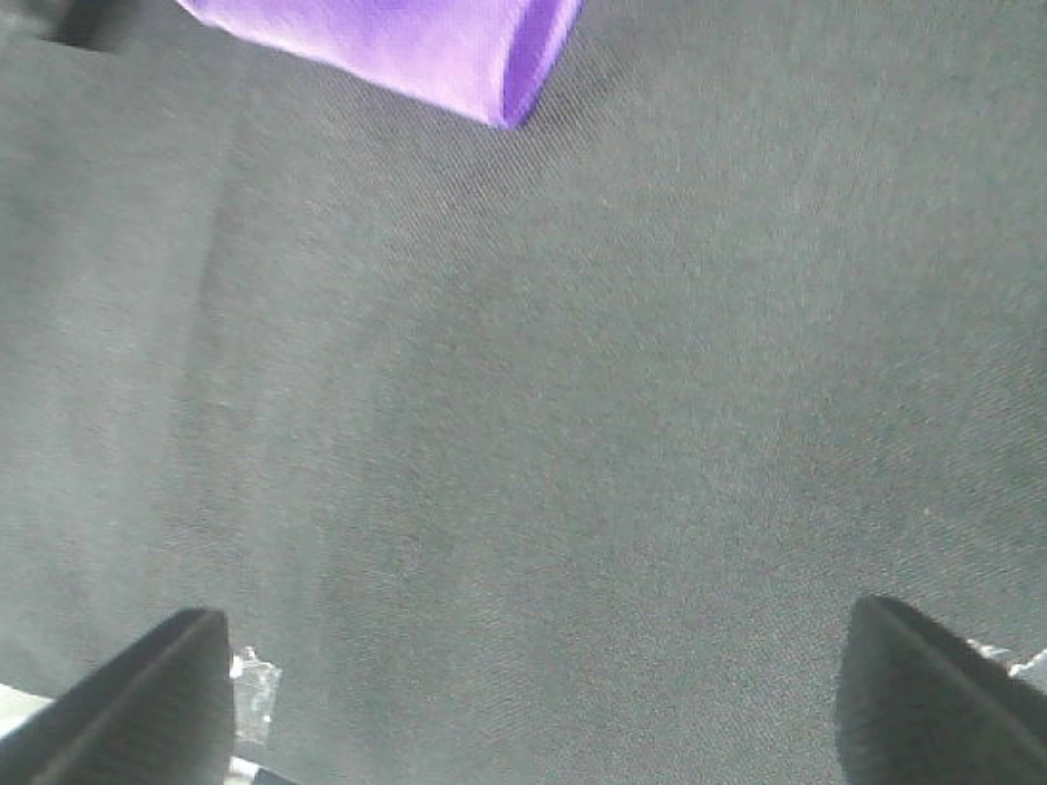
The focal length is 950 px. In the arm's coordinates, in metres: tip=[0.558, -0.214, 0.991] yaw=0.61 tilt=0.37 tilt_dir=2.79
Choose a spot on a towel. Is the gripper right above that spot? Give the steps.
Towel: at (418, 43)
Where the gripper would land: (654, 471)
Gap right in the picture ~ -0.083 m
Gap up in the picture ~ 0.151 m
Picture right, in the arm's axes = (cos(yaw), sin(yaw)) = (cos(0.61), sin(0.61)) = (0.820, 0.573)
Picture up, in the arm's axes = (-sin(yaw), cos(yaw)) = (-0.573, 0.820)
Move = gap right * picture right + gap up * picture up = -0.083 * (0.820, 0.573) + 0.151 * (-0.573, 0.820) = (-0.155, 0.076) m
Target = tip + move = (0.558, -0.214) + (-0.155, 0.076) = (0.403, -0.138) m
Length of the move = sqrt((-0.155)**2 + 0.076**2) = 0.173 m
Lined up (within 0.02 m)? 0.173 >= 0.02, so no
